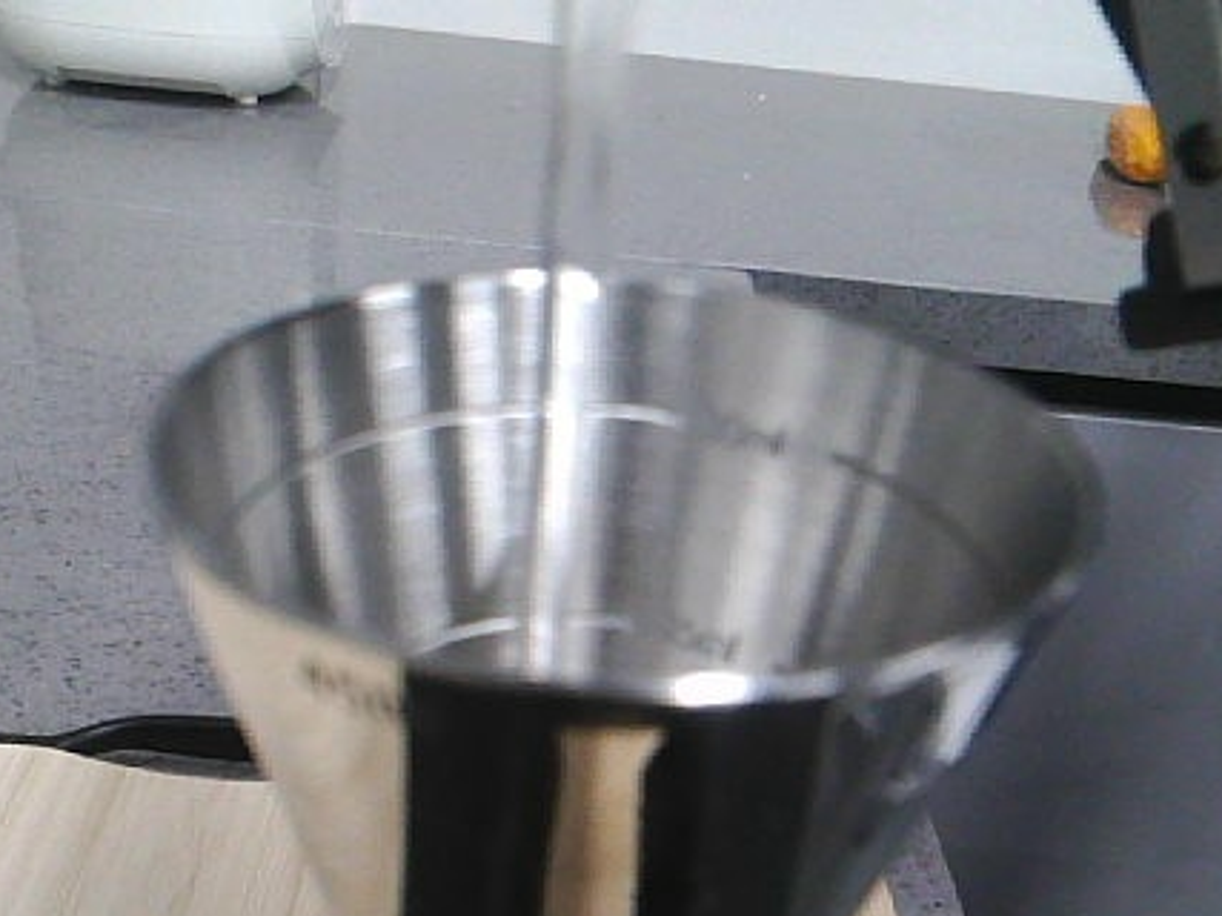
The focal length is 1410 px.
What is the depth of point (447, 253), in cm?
69.7
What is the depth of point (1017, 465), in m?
0.080
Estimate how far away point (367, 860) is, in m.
0.066
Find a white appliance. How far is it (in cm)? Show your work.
Location: (247, 50)
Edges: (15, 51), (330, 51)
Span in the image = 330 − 15 = 315 px
Physical span ≈ 19.3 cm
Depth = focal length × physical span ÷ span in the image = 1410 × 19.3 ÷ 315 = 86.4 cm
